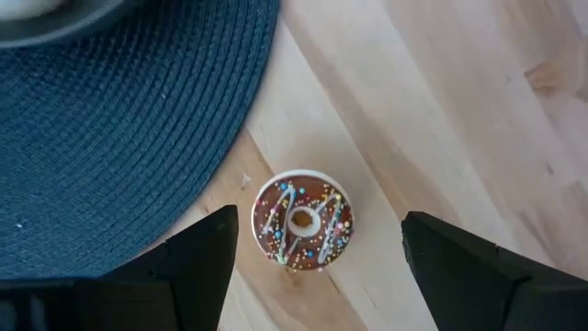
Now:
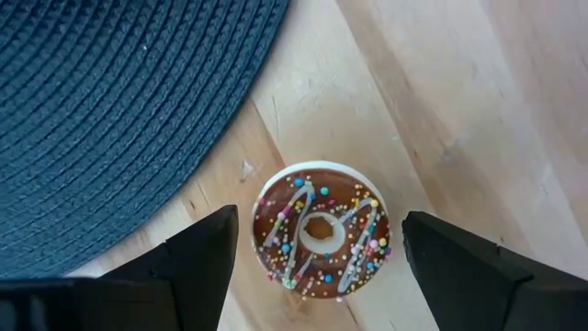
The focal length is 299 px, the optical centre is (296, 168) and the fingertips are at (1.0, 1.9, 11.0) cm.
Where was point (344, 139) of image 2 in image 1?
[316, 152]
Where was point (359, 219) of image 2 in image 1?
[329, 209]
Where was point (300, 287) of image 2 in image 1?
[291, 262]
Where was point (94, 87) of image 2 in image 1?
[127, 128]
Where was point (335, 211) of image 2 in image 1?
[311, 205]
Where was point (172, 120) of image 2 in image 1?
[187, 148]
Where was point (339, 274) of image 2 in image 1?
[318, 250]
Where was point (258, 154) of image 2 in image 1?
[253, 168]
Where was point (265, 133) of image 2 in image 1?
[257, 153]
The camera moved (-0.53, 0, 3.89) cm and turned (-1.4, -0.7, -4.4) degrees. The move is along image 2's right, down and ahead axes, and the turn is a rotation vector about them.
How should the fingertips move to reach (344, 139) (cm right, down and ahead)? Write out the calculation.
Match in image 1: (316, 152)
Lens distortion: small
With the camera's turn undone = (316, 152) rotated by (1.4, 0.7, 4.4) degrees = (321, 146)
Parallax in x = 321 − 344 = -23 px
Pixels from centre = 321 − 296 = 25 px
Depth = (focal length × move right − pixels from centre × move ahead) ÷ parallax = (299 × (-0.53) − 25 × 3.89) ÷ (-23) = (-158.47 − 97.25) ÷ (-23) = -255.72 ÷ (-23) = 11.1 cm
Right of the camera = (x − centre x) × depth ÷ focal length = (344 − 296) × 11.1 ÷ 299 = 1.8 cm
Down from the camera = (y − centre y) × depth ÷ focal length = (139 − 168) × 11.1 ÷ 299 = -1.1 cm
From the fingertips = (right, down, depth) − fingertips = (1.8, -1.1, 11.1) − (1.0, 1.9, 11.0) = (0.8, -3.0, 0.1) cm
Would the fingertips close on that exact spot? no
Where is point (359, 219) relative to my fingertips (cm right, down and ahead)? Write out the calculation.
Match in image 1: (329, 209)
Lens distortion: small
With the camera's turn undone = (329, 209) rotated by (1.4, 0.7, 4.4) degrees = (330, 204)
Parallax in x = 330 − 359 = -29 px
Pixels from centre = 330 − 296 = 34 px
Depth = (focal length × move right − pixels from centre × move ahead) ÷ parallax = (299 × (-0.53) − 34 × 3.89) ÷ (-29) = (-158.47 − 132.26) ÷ (-29) = -290.73 ÷ (-29) = 10.0 cm
Right of the camera = (x − centre x) × depth ÷ focal length = (359 − 296) × 10.0 ÷ 299 = 2.1 cm
Down from the camera = (y − centre y) × depth ÷ focal length = (219 − 168) × 10.0 ÷ 299 = 1.7 cm
From the fingertips = (right, down, depth) − fingertips = (2.1, 1.7, 10.0) − (1.0, 1.9, 11.0) = (1.1, -0.2, -1.0) cm
Would the fingertips close on that exact spot? yes
